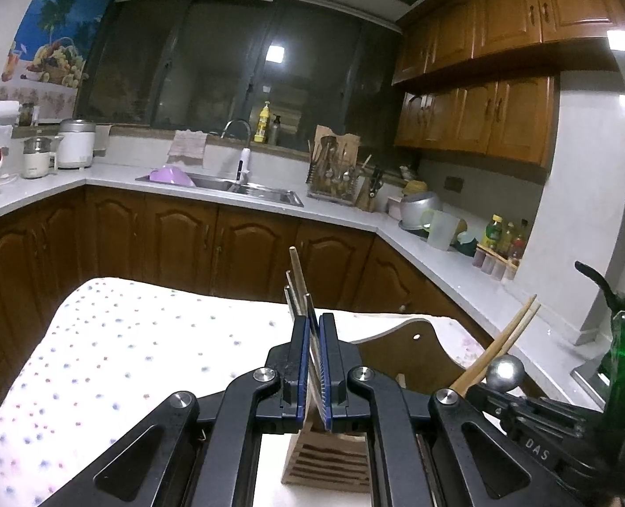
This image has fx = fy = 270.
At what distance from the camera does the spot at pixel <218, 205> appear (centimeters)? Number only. 107.9
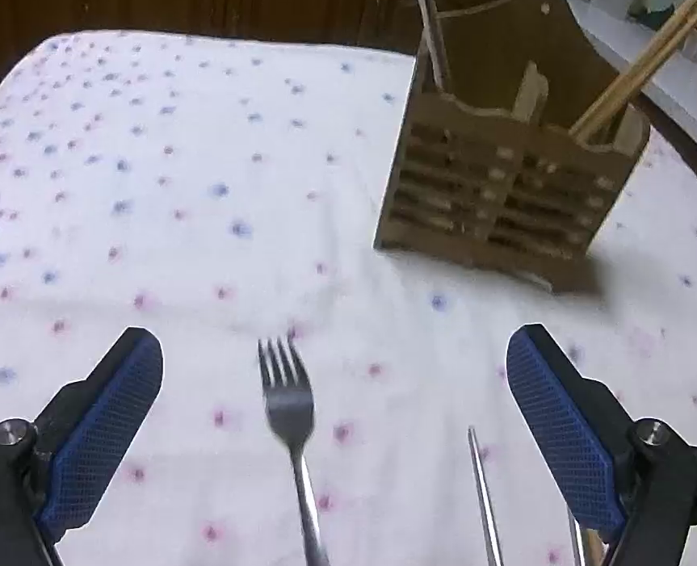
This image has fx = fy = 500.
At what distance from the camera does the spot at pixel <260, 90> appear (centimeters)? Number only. 44.8
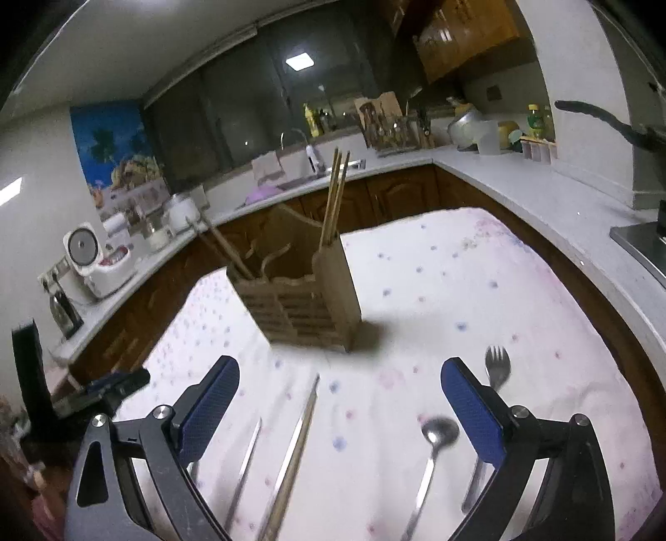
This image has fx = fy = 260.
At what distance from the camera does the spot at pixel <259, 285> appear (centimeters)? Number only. 30.5
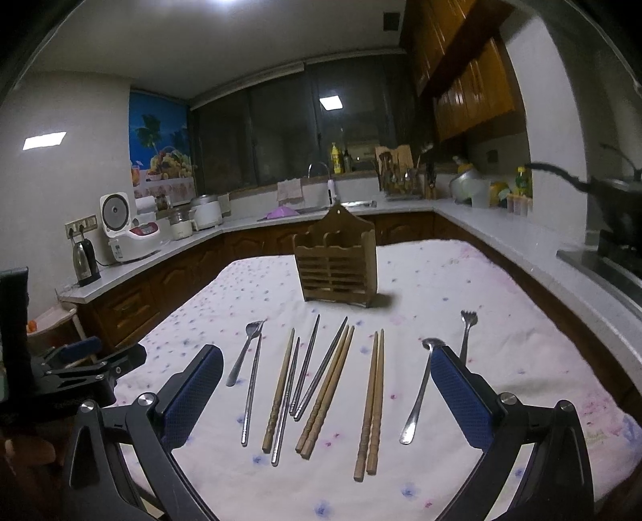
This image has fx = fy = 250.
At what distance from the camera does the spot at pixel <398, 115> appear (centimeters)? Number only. 172.9
